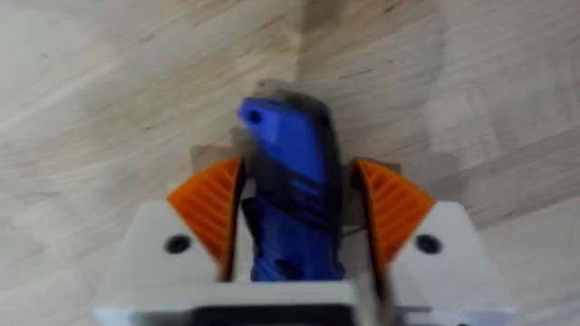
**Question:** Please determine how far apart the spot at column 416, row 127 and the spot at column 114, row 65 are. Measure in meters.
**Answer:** 0.170

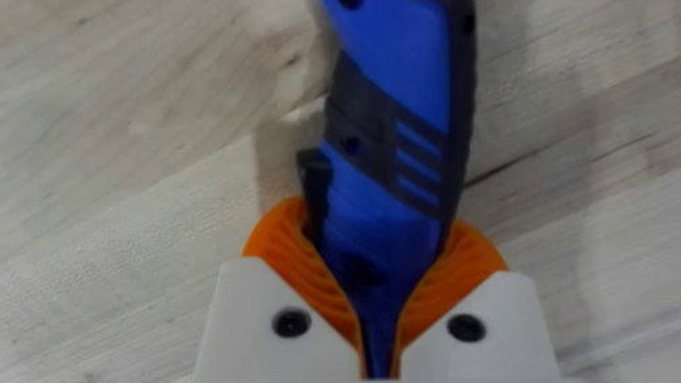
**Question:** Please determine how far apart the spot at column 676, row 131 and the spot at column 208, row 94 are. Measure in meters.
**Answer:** 0.172

